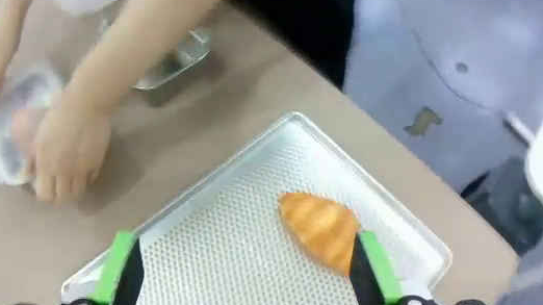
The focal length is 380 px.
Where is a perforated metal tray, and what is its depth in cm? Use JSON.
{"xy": [234, 298], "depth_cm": 41.4}
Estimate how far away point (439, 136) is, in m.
1.55
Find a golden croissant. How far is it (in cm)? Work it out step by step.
Position in the image: (324, 225)
Edge pixels: (306, 250), (333, 201)
Apparent span = √((333 − 306)² + (250 − 201)²) = 56 px
True span ≈ 6.5 cm
Distance from the camera = focal length × true span ÷ apparent span = 380 × 6.5 ÷ 56 = 44.1 cm
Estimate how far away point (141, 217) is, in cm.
47.0
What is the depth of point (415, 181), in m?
0.49
